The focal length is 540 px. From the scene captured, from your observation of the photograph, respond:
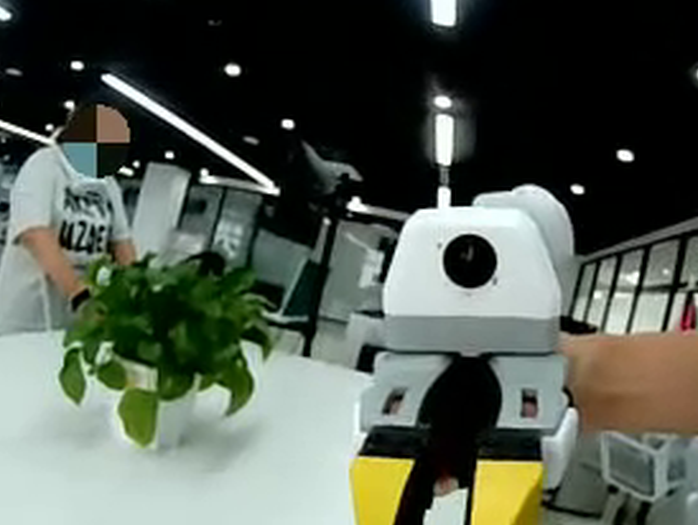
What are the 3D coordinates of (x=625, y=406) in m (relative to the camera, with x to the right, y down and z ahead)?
(0.168, 0.083, 0.289)

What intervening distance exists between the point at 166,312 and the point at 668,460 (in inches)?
104.18

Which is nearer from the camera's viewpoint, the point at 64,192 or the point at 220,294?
the point at 220,294

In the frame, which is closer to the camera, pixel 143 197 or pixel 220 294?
pixel 220 294

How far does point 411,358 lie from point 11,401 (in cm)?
80.2

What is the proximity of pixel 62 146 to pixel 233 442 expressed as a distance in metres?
1.16

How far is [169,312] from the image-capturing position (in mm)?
734

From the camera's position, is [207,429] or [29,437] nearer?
[29,437]

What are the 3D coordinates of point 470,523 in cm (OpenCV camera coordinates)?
(3.3, 7.2, 13.4)

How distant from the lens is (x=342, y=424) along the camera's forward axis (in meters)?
1.14

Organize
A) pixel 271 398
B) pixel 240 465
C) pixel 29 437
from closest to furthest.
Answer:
pixel 29 437 → pixel 240 465 → pixel 271 398

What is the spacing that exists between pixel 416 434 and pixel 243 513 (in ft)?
1.70

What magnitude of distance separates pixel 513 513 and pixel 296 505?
60.5 centimetres

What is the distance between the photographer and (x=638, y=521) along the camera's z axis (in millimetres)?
2389

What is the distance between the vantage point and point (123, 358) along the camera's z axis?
71.1 centimetres

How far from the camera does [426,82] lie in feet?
12.13

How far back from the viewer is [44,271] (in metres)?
1.35

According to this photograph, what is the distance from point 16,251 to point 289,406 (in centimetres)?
94.8

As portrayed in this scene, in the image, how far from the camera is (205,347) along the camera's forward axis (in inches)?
29.21

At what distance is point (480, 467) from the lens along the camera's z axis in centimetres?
15.4

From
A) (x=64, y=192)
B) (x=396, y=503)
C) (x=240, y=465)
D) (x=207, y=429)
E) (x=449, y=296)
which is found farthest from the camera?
(x=64, y=192)

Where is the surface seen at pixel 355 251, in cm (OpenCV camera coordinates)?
(6.4, -12.1, 554.6)

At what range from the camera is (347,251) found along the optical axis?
5.54 metres
